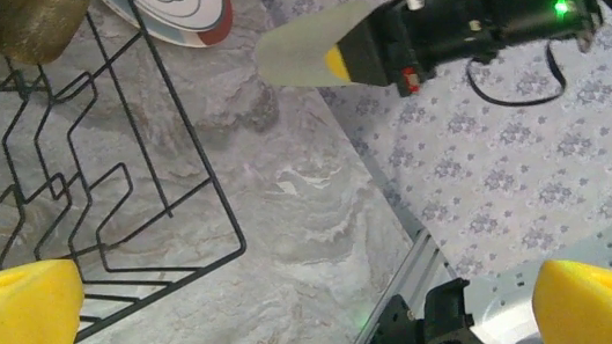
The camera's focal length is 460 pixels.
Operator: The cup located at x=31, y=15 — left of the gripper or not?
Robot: Yes
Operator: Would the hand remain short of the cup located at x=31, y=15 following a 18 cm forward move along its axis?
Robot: Yes
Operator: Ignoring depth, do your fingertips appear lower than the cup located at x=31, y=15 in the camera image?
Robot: Yes
